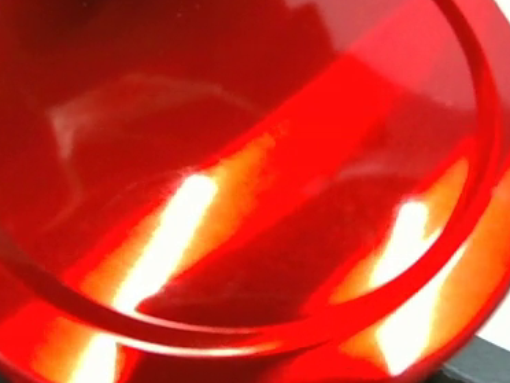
distance from fingertips to the red lid at 184,168 in centimetres?
=> ~10.1 cm
